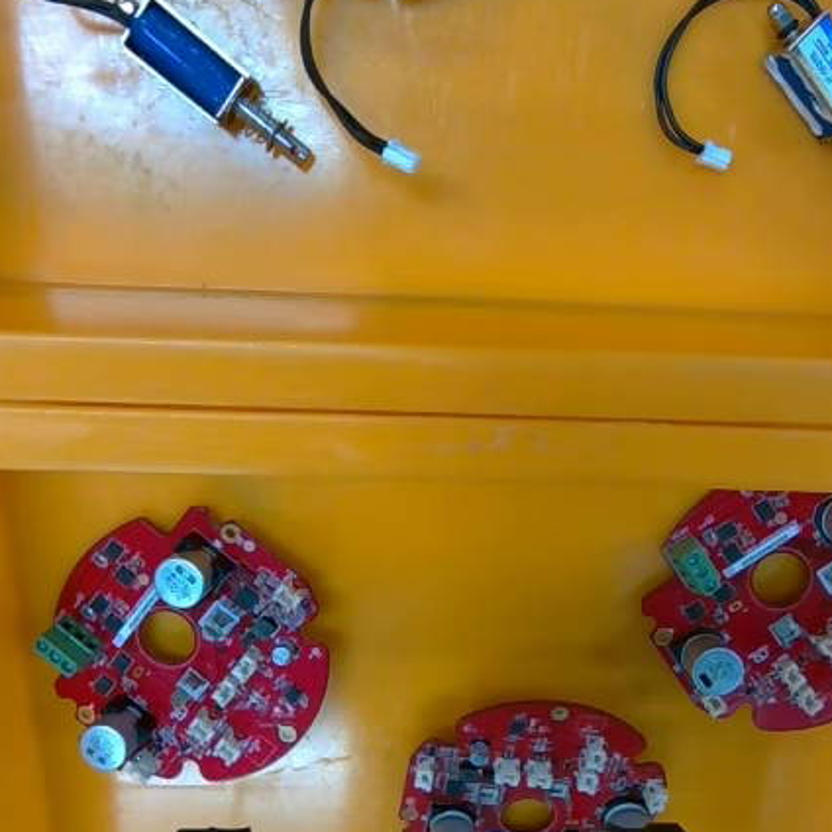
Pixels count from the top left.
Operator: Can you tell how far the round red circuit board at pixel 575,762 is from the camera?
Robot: approx. 10.3 inches
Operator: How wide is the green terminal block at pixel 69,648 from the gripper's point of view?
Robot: approx. 0.6 inches
